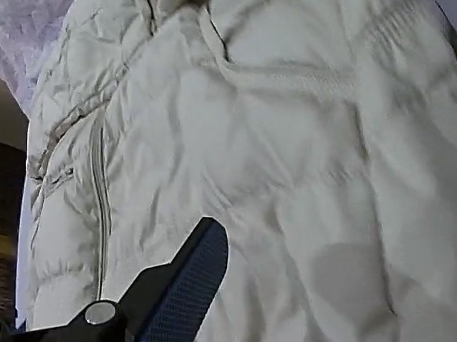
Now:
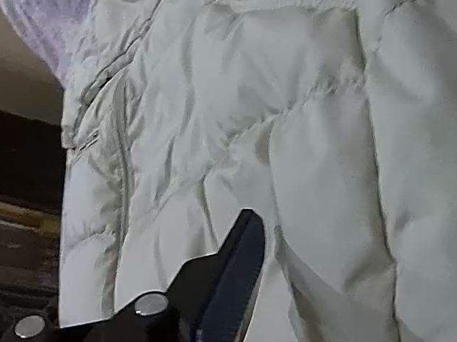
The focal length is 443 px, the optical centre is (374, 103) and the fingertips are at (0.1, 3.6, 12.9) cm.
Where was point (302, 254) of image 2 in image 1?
[319, 310]
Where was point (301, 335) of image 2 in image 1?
out of view
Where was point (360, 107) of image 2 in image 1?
[366, 195]
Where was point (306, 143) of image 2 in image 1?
[318, 220]
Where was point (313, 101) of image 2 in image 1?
[322, 185]
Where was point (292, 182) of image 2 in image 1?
[306, 251]
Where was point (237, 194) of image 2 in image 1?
[245, 254]
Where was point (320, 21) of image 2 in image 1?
[326, 114]
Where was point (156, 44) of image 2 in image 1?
[137, 92]
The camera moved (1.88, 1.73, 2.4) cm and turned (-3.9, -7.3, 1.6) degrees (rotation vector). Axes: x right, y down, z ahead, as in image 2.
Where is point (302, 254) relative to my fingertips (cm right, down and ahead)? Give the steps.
Same point in image 1: (319, 310)
Lens distortion: significant, but it mostly cancels in the depth
With the camera's turn undone = (319, 310) rotated by (3.9, 7.3, -1.6) degrees = (382, 274)
Parallax in x = 382 − 302 = 80 px
Pixels from centre = 382 − 374 = 8 px
Depth = (focal length × move right − pixels from centre × move ahead) / parallax = (443 × 1.88 − 8 × 2.4) / 80 = (832.84 − 19.2) / 80 = 813.64 / 80 = 10.2 cm
Right of the camera ≈ -1.8 cm
Down from the camera ≈ 3.7 cm
Offset = (right, down, depth) − fingertips = (-1.8, 3.7, 10.2) − (0.1, 3.6, 12.9) = (-1.9, 0.1, -2.7) cm
Between the fingers? maybe
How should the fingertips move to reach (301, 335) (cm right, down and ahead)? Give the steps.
Same point in image 1: out of view, so can't triangulate
Depth by eye ≈ 11.0 cm
Right of the camera ≈ -2.0 cm
Down from the camera ≈ 6.5 cm
Offset = (right, down, depth) − fingertips = (-2.0, 6.5, 11.0) − (0.1, 3.6, 12.9) = (-2.1, 2.9, -1.9) cm
Between the fingers? no
